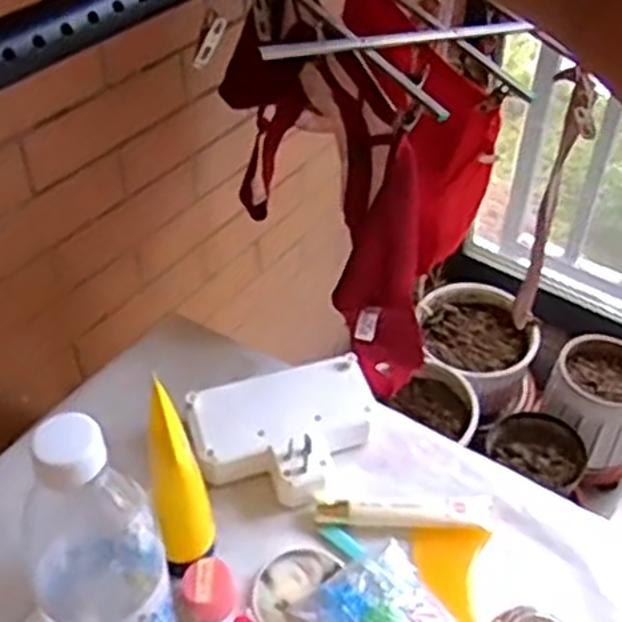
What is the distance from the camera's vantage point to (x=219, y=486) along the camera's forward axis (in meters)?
0.640

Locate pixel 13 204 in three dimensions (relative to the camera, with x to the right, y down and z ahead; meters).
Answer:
(-0.272, -0.101, 0.804)

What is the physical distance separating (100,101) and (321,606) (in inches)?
20.39

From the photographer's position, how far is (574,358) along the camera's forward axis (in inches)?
64.00

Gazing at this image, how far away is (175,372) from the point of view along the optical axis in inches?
28.13

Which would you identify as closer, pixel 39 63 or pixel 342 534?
pixel 39 63

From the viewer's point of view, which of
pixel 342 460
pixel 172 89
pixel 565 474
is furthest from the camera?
pixel 565 474

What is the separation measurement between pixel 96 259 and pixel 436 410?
0.776 meters

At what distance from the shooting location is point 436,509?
2.011 feet

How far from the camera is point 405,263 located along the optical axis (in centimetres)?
72.8

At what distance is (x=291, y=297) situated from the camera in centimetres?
129.5

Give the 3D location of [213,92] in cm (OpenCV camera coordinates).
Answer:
(-10.3, -23.5, 90.1)

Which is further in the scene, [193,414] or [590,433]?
[590,433]

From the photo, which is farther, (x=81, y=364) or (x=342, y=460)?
(x=81, y=364)

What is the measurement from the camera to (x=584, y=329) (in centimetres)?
169.1

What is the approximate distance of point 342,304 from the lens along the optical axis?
2.493 ft

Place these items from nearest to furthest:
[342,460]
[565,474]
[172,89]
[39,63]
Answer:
[39,63]
[342,460]
[172,89]
[565,474]

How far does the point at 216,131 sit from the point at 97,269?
0.650 feet

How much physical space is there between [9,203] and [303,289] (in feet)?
1.829

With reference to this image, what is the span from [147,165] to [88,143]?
0.087 metres

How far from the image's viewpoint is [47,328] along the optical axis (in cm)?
91.6

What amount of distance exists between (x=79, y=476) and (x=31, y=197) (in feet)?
1.599

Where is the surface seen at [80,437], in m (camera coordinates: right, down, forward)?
(-0.102, 0.056, 0.395)
